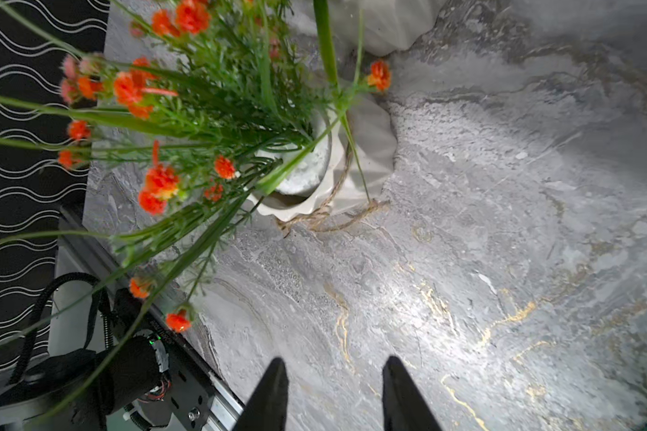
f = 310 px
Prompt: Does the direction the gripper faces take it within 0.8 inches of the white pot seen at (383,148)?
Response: No.

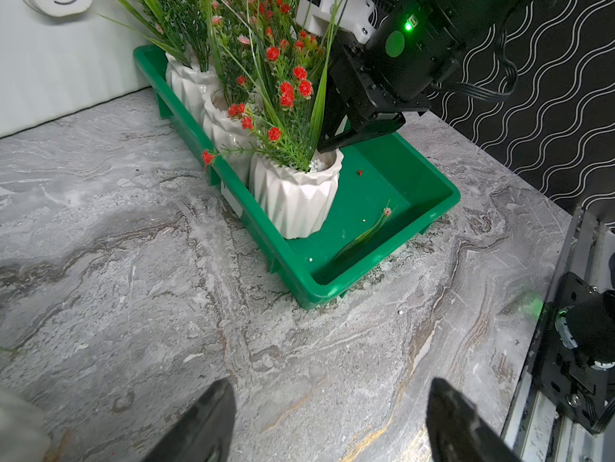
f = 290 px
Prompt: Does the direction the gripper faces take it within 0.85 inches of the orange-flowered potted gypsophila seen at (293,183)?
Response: No.

